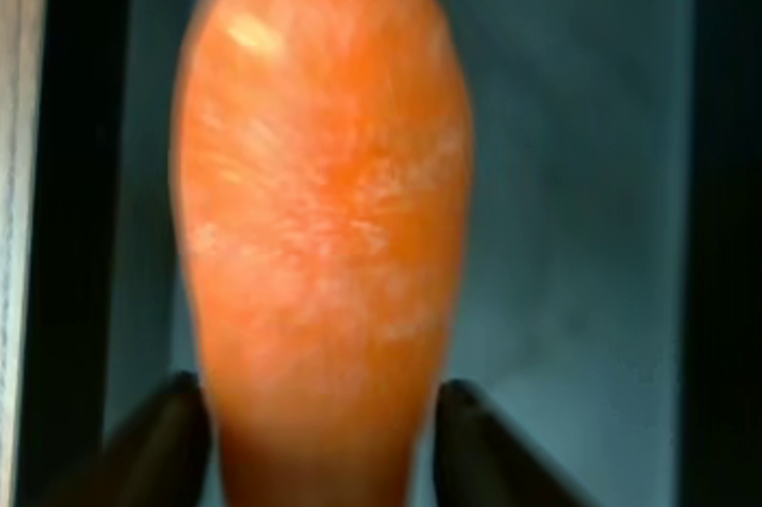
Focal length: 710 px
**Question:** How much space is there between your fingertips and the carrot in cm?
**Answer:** 1.3 centimeters

